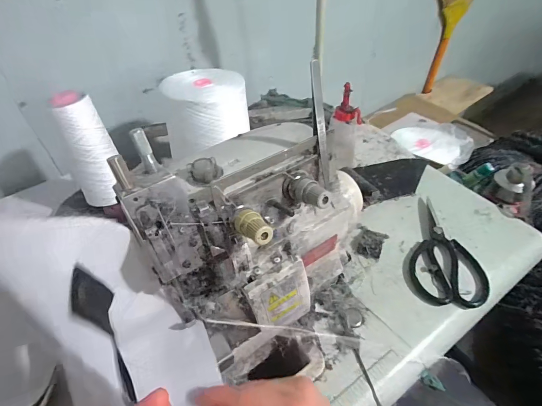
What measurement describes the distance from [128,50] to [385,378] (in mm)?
670

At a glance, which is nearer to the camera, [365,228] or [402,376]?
[402,376]

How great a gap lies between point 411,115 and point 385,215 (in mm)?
783

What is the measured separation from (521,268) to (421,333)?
0.20 m

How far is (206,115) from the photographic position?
1.574ft

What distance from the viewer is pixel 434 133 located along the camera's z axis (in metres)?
0.76

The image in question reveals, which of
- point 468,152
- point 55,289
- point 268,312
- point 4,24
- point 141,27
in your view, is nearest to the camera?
point 55,289

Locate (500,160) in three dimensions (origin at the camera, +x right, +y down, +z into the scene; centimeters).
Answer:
(52.0, -9.6, 74.7)

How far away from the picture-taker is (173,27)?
2.098 ft

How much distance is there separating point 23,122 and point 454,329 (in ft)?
2.49

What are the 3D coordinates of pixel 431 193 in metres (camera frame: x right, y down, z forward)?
(0.262, -0.016, 0.540)

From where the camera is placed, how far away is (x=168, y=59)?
0.67 metres

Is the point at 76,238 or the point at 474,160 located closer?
the point at 76,238

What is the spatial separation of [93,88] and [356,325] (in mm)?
612

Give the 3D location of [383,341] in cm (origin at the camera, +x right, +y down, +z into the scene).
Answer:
(13.6, 16.8, 40.1)

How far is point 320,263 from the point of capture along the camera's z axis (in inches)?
16.79

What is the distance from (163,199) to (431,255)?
15.18 inches

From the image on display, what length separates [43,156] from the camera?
2.080ft

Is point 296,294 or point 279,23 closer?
point 296,294

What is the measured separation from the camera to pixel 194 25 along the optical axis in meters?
0.66

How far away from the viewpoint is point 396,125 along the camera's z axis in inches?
45.42

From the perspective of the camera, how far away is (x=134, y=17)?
59.1 centimetres

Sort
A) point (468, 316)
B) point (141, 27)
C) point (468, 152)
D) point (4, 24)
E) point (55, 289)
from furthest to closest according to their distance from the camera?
point (468, 152), point (141, 27), point (4, 24), point (468, 316), point (55, 289)
